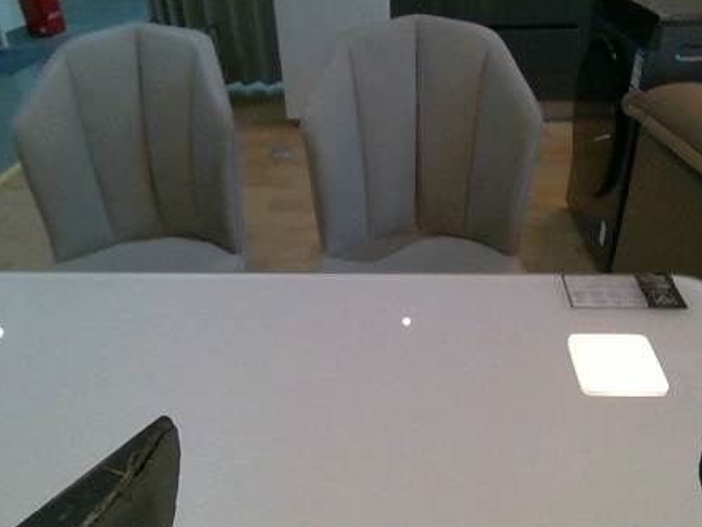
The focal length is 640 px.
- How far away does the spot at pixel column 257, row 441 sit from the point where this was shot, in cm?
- Roughly 58.8 centimetres from the viewpoint.
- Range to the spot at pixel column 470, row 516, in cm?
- Around 49.8 centimetres.
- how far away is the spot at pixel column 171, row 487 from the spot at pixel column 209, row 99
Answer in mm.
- Looks like 1155 millimetres.
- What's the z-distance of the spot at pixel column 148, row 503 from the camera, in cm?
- Around 8.7 centimetres.
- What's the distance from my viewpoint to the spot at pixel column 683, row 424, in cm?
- I'd estimate 58.2 centimetres.
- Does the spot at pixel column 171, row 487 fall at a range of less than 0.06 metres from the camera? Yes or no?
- No
